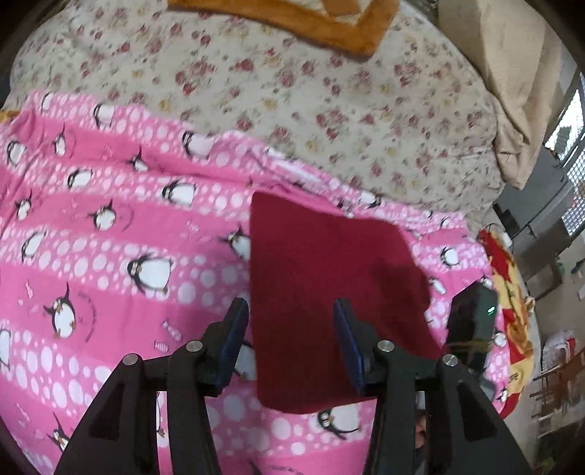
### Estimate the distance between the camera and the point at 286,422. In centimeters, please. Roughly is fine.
It's 16 centimetres away.

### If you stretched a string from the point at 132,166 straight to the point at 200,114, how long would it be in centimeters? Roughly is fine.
Close to 14 centimetres.

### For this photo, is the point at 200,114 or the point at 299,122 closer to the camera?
The point at 200,114, I think.

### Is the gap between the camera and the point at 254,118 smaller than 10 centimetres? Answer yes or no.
no

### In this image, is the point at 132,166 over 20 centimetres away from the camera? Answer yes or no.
yes

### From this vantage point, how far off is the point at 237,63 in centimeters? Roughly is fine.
Roughly 27 centimetres.

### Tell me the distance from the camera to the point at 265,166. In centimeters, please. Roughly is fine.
The depth is 33 centimetres.

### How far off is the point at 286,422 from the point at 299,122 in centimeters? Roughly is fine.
Roughly 41 centimetres in a straight line.

